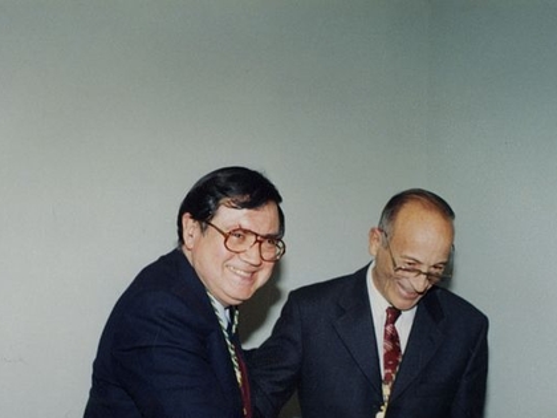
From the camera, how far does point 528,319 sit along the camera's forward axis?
2.55 metres

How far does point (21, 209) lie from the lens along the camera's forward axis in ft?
6.75

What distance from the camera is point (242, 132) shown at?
102 inches

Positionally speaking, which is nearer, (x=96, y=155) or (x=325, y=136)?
(x=96, y=155)

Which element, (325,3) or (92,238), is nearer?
(92,238)

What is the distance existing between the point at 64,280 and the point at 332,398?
897 mm

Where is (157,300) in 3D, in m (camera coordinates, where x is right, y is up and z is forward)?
(-0.26, -0.20, 1.48)

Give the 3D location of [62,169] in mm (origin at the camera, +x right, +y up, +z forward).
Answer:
(-663, 122, 2137)

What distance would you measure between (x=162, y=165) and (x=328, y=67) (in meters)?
0.89

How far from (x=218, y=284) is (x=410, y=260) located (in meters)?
0.60

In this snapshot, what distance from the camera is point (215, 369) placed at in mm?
1597

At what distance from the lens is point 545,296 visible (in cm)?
248

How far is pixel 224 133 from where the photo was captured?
2524mm

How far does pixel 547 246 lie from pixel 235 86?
126 centimetres

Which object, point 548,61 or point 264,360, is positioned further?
point 548,61

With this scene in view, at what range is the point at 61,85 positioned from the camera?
213 centimetres

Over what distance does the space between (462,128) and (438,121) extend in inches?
7.0

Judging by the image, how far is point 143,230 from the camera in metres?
2.34

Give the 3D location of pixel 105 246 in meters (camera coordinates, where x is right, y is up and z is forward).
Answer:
(-0.56, -0.12, 2.24)

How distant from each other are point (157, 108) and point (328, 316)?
2.96 feet

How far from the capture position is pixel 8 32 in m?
2.02
